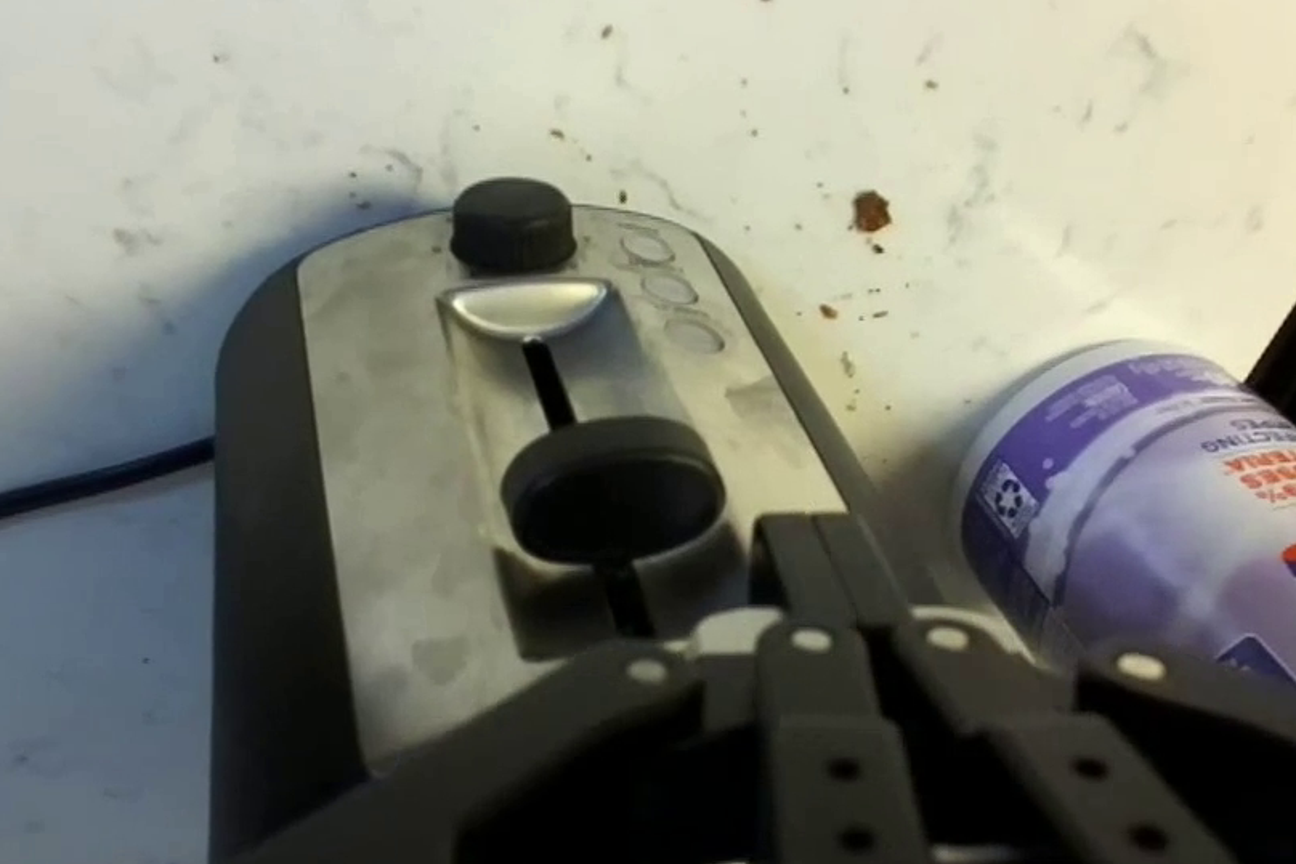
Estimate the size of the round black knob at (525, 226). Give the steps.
Physical span ≈ 2.7 cm
Opposite edges: (453, 226), (571, 226)
Span in the image = 571 - 453 = 118 px
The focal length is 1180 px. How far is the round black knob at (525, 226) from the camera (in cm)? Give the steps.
Distance from the camera = focal length * physical span / span in the image = 1180 * 2.7 / 118 = 27.0 cm
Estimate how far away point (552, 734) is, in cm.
10.9
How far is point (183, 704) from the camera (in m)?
0.390
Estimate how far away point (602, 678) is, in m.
0.118
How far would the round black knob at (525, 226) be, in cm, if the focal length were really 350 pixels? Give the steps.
Distance from the camera = focal length * physical span / span in the image = 350 * 2.7 / 118 = 8.0 cm
